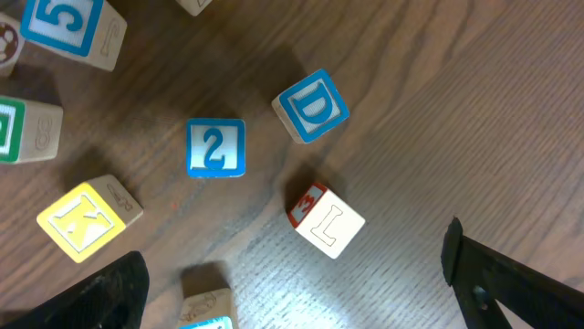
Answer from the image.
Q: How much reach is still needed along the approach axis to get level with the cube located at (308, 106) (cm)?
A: ~8.8 centimeters
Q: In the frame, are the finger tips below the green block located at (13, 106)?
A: yes
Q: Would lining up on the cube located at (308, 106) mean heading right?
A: yes
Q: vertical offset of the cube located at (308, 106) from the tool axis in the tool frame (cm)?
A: 3.2 centimeters up
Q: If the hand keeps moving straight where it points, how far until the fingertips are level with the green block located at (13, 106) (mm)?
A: ~64 millimeters
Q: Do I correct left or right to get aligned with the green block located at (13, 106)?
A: left
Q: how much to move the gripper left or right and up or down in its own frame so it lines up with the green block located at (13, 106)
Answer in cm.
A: 13.0 centimeters to the left; 3.8 centimeters up
